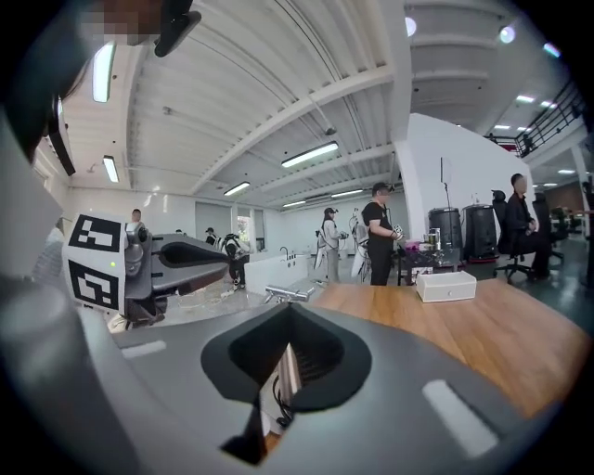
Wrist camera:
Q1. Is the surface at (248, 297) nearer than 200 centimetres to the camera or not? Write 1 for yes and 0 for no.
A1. 0

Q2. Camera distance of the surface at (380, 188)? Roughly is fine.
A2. 148 centimetres

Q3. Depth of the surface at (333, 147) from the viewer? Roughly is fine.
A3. 223 centimetres

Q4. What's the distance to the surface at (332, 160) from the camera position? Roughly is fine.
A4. 332 centimetres

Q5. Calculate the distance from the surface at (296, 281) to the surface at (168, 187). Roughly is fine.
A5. 489 centimetres

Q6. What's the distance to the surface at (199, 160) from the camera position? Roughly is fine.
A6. 270 centimetres

